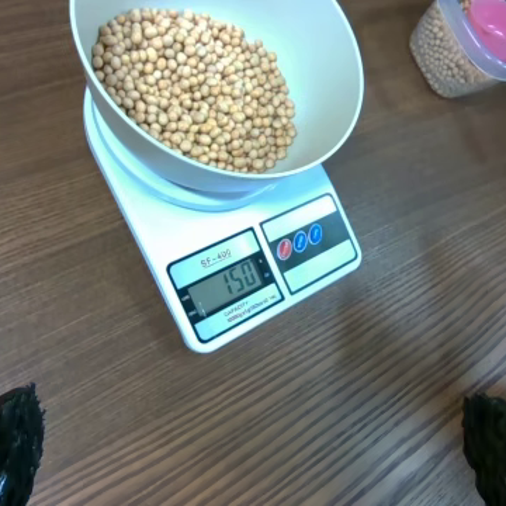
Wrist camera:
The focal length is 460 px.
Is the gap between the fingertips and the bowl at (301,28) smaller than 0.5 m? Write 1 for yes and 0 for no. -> 1
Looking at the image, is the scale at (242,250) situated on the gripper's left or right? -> left
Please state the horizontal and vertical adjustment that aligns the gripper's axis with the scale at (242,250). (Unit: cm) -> 1.4 to the left / 6.1 down
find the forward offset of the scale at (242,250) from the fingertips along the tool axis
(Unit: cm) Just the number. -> 20.6
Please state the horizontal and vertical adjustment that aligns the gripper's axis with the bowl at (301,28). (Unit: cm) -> 2.5 to the right / 7.4 up
